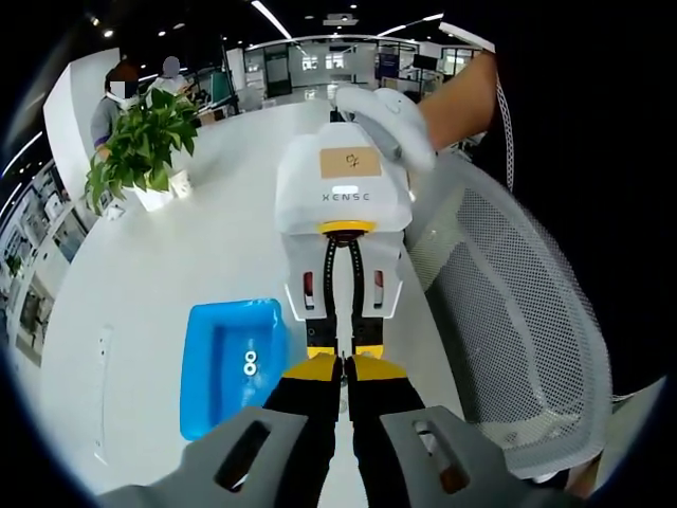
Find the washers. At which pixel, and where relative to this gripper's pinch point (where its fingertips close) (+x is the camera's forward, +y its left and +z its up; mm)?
(251, 363), offset (115, 113, -72)

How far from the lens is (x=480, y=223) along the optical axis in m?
0.260

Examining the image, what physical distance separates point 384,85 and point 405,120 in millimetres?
5435

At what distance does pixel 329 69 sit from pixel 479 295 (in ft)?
18.346

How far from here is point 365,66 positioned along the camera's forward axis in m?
3.711

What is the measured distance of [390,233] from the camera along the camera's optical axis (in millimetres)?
148

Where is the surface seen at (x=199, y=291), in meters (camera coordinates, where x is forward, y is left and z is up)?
(0.304, 0.230, -0.059)

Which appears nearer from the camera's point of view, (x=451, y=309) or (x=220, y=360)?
(x=220, y=360)

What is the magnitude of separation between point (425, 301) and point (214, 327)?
0.291 metres

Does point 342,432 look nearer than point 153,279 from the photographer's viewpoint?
Yes

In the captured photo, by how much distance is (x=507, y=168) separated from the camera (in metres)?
0.205

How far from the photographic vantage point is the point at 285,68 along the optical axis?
12.118ft

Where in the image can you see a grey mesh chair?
(509, 318)

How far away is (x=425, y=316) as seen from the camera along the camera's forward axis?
0.272 m

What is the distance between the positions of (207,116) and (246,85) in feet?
9.102

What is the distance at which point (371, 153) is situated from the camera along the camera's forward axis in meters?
0.090

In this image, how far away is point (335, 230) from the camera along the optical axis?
100mm

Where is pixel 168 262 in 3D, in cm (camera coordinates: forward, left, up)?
(34.6, 34.5, -1.6)

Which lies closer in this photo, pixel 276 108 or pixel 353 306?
pixel 353 306
